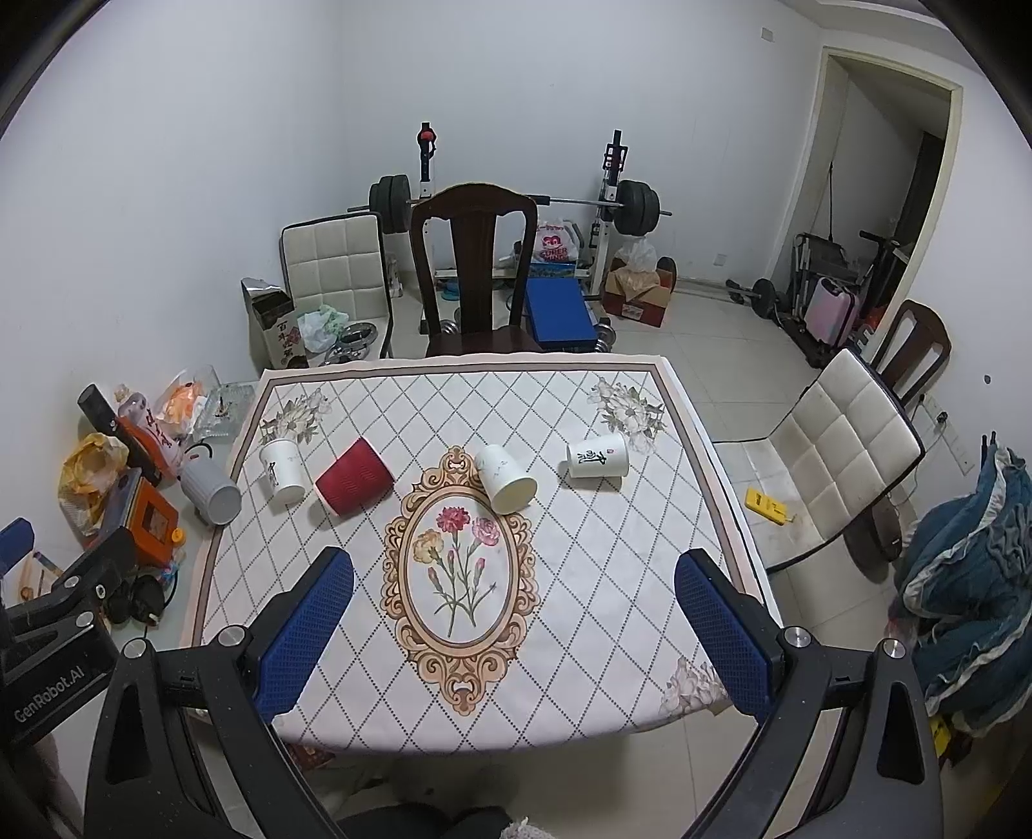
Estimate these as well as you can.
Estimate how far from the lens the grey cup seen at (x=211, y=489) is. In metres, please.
~0.491 metres
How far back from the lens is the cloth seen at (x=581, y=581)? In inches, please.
~20.6 inches
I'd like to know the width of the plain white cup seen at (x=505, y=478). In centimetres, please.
~6.4 centimetres
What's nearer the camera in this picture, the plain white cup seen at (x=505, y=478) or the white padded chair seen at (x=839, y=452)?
the plain white cup
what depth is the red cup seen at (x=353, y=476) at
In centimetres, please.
~53.8 centimetres
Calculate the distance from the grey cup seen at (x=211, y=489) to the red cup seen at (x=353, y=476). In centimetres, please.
~25.1 centimetres
